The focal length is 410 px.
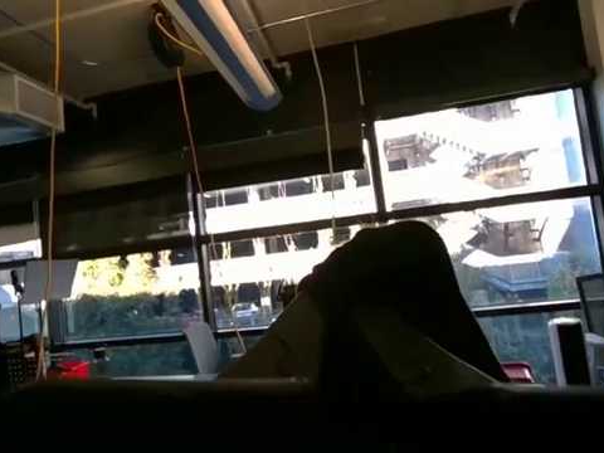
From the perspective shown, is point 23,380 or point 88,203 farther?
point 88,203

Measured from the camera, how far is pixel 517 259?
10.802ft

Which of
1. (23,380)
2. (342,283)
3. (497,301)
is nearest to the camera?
(342,283)

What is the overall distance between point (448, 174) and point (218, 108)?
6.800 feet

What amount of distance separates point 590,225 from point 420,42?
2002 millimetres

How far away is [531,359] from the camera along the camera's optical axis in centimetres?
314.8

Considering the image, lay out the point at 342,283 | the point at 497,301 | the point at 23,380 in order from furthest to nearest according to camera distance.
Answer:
the point at 497,301 > the point at 23,380 > the point at 342,283

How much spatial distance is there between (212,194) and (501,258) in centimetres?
247.6

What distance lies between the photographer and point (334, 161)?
351.9 centimetres

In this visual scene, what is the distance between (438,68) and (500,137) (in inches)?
30.21

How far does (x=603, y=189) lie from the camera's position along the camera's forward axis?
321.1cm

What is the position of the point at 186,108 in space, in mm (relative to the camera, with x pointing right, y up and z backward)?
(-1053, 1072, -3666)

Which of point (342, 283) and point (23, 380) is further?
point (23, 380)

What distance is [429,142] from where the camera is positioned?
3470mm

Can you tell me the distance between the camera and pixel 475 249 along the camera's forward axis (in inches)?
131.92

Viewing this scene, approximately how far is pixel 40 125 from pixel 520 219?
13.407 feet

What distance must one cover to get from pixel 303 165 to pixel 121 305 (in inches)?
81.00

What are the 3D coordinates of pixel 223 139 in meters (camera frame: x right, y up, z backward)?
(-0.706, 0.779, -3.608)

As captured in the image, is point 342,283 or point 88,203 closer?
point 342,283

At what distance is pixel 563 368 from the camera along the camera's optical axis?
232.2 centimetres

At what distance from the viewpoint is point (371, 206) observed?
3.453 meters

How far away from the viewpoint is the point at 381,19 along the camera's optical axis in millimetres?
3389

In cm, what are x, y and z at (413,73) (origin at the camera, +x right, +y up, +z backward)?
(93.5, 129.2, -349.2)
